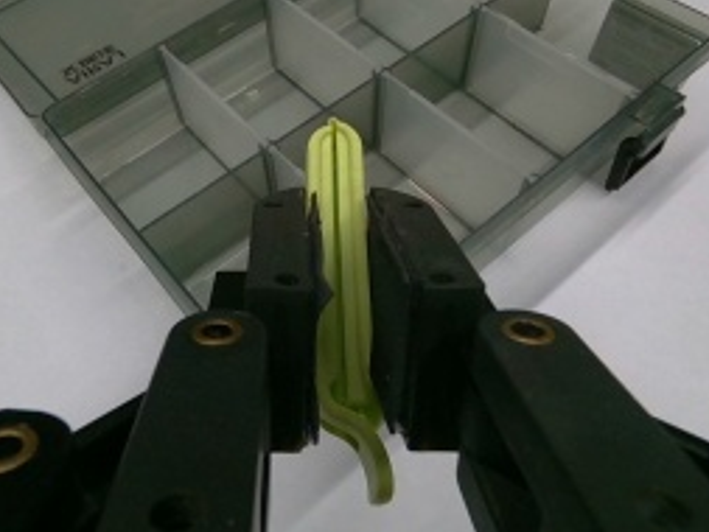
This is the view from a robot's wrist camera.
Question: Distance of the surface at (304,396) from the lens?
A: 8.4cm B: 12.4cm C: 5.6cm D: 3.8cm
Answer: A: 8.4cm

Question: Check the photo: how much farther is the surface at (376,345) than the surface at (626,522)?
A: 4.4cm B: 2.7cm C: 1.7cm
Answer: A: 4.4cm

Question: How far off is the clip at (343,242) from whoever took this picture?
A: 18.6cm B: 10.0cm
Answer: B: 10.0cm

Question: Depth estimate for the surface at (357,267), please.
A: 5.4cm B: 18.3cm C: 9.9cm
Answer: C: 9.9cm

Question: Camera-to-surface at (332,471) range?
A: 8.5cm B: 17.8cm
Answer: B: 17.8cm

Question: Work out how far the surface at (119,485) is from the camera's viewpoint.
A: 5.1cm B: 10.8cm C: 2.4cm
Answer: A: 5.1cm

